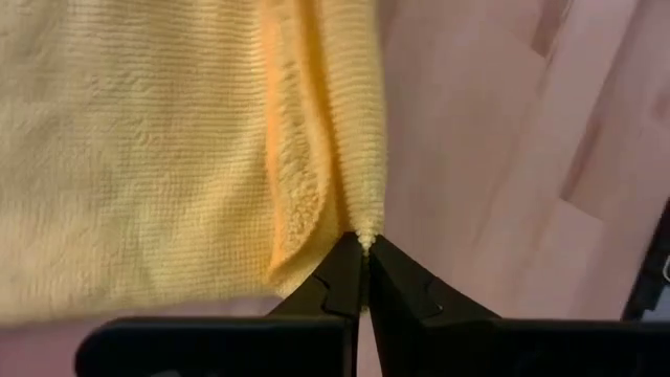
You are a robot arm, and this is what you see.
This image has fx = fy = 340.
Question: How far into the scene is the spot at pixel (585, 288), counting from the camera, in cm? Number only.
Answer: 20.4

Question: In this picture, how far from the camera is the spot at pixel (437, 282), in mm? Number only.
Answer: 73

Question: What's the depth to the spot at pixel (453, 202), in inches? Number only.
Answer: 6.2

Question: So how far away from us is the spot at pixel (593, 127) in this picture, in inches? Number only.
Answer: 7.2

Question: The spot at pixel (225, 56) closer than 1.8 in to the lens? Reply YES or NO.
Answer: NO

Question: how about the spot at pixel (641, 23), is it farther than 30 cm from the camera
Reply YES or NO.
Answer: NO

